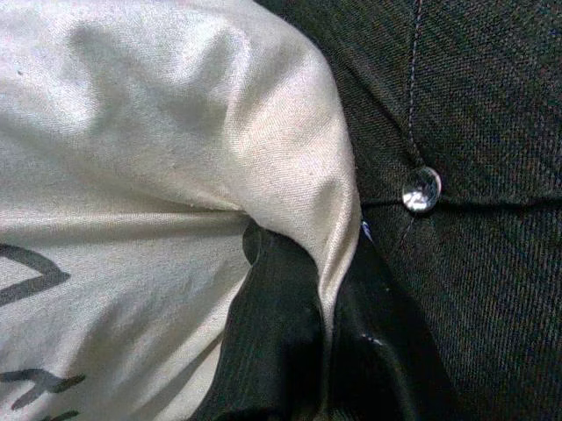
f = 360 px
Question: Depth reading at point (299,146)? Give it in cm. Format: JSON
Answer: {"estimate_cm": 6.6}

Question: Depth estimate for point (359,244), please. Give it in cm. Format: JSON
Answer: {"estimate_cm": 6.4}

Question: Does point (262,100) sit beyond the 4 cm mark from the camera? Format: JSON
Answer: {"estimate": true}

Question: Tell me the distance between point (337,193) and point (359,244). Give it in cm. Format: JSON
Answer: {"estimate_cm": 1.0}

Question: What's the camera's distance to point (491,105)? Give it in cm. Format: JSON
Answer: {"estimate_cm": 8.1}

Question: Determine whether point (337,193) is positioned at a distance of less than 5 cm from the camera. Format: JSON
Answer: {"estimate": false}

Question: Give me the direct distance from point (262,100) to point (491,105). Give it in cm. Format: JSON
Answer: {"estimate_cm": 5.2}

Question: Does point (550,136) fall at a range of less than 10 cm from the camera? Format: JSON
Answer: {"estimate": true}

